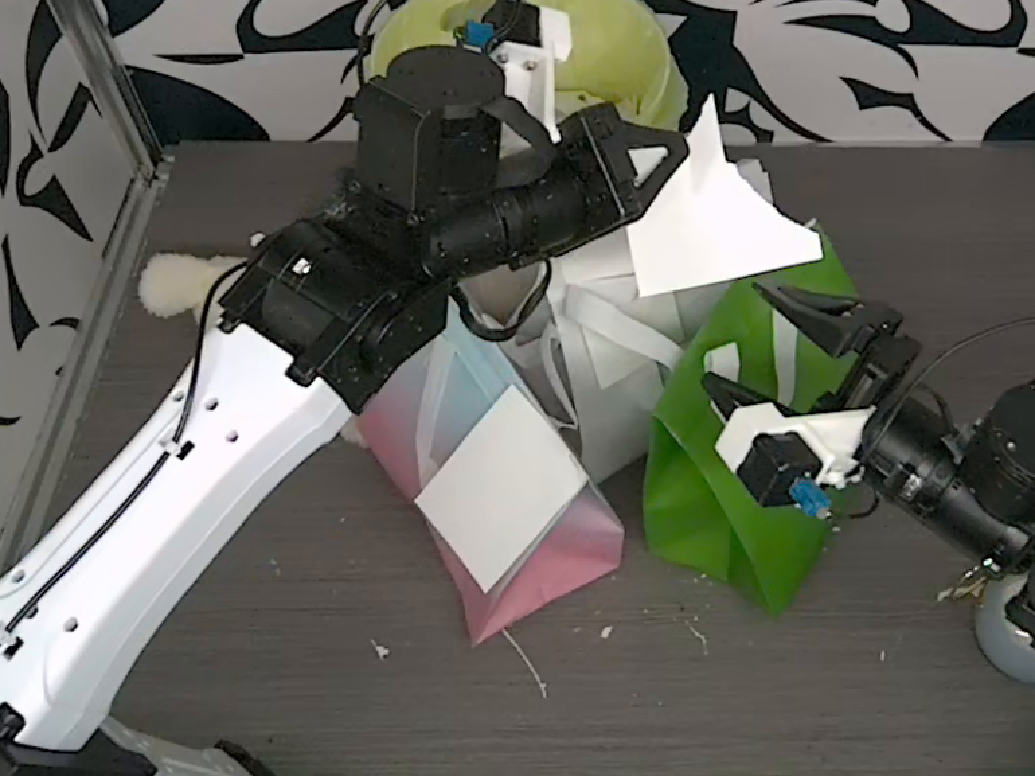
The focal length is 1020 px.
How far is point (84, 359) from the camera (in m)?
1.107
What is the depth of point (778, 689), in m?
0.838
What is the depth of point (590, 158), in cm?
55.7
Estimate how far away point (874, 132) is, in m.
1.273
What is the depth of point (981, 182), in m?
1.274
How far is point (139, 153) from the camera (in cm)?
125.8
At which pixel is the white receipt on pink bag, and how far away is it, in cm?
(500, 490), 78.3 cm
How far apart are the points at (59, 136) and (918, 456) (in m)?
0.964
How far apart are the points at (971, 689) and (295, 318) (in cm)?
67.5
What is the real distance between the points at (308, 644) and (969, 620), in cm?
56.3
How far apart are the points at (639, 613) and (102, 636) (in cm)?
55.3
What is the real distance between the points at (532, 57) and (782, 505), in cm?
28.6
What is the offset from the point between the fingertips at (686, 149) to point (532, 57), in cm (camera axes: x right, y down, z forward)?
-9.4, -4.9, -5.0
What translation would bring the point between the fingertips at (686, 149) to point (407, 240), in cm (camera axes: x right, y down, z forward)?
-14.9, 5.9, -15.4
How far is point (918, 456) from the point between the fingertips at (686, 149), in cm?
22.9
